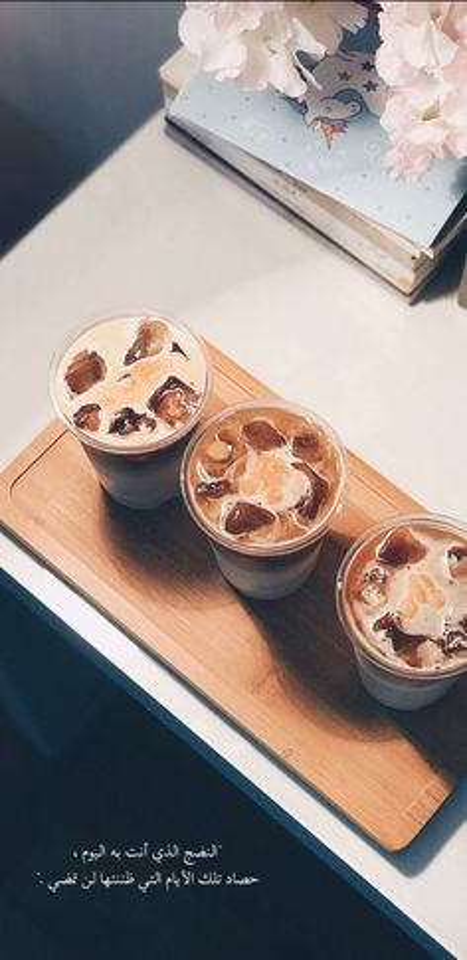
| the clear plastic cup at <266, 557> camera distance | 41.1 in. |
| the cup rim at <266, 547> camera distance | 40.9 in. |
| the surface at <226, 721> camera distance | 43.4 in. |
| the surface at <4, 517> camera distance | 44.9 in. |
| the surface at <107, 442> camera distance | 42.3 in. |
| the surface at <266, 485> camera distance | 41.8 in. |
